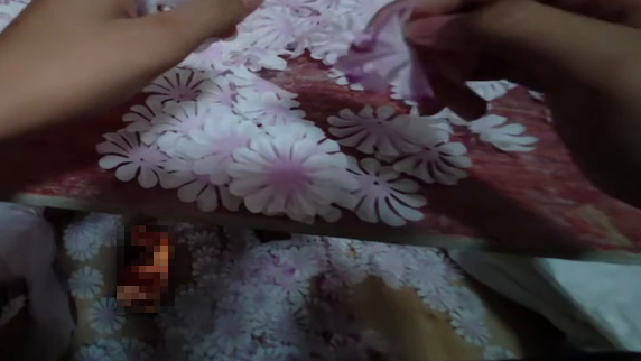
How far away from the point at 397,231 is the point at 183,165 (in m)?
0.13

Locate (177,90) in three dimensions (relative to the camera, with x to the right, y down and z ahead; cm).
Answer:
(-9.8, -8.7, 24.5)

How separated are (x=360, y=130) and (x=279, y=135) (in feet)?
0.29

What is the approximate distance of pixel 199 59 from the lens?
263 mm

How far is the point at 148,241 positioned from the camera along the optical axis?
23.18 inches

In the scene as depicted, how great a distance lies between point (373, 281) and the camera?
749 mm

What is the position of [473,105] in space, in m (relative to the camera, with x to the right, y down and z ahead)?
(0.057, -0.042, 0.179)

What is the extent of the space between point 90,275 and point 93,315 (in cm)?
7.4

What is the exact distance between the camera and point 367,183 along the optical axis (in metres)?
0.24

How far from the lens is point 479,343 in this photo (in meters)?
0.77

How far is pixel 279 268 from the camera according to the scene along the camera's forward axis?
0.66 metres

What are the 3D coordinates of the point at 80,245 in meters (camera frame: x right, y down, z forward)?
(-0.390, 0.166, 0.545)

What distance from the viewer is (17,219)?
463 millimetres

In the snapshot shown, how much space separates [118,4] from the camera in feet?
0.29

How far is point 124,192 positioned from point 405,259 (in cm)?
67.3

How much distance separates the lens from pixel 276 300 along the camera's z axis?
651 millimetres
